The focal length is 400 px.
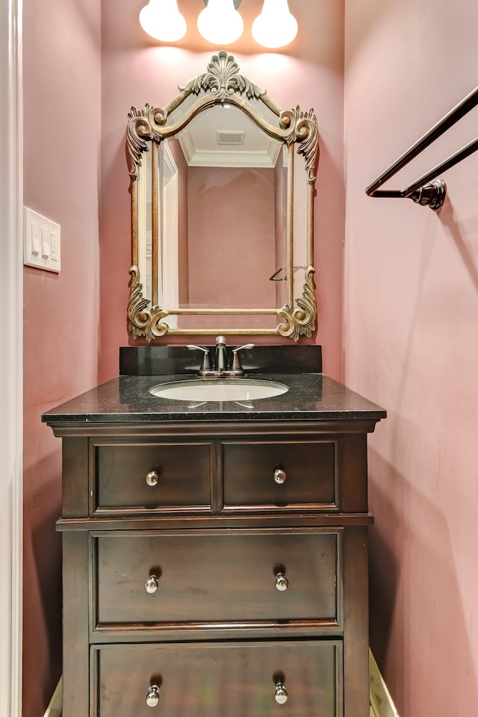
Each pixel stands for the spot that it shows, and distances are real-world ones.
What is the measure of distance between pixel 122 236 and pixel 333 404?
0.95 meters

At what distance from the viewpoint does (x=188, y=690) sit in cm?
81

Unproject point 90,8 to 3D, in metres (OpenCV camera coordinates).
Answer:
(-0.47, -1.10, 1.25)

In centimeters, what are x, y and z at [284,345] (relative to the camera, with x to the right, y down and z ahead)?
(16, -5, 138)

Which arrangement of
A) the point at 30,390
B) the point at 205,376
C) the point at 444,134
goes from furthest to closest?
the point at 205,376
the point at 30,390
the point at 444,134

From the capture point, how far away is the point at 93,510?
2.58ft

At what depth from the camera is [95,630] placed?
80 cm

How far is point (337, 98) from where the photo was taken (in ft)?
4.51

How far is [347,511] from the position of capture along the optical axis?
81 cm

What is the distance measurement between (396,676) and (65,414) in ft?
3.29

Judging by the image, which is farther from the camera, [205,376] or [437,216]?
[205,376]

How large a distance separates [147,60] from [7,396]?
4.00 ft

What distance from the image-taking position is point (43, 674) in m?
0.93

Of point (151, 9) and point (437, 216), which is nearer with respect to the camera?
point (437, 216)

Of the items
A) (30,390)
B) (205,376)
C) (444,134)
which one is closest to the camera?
(444,134)

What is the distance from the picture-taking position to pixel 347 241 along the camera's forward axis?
1.35 meters

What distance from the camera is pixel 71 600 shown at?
79cm

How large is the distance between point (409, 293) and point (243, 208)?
70cm

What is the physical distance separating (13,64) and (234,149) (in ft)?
2.39

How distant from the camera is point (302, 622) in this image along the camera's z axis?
0.81m

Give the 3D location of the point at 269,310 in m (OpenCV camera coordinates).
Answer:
(0.11, -0.17, 1.38)

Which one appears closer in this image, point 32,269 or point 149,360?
point 32,269

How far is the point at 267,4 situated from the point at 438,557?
5.50ft
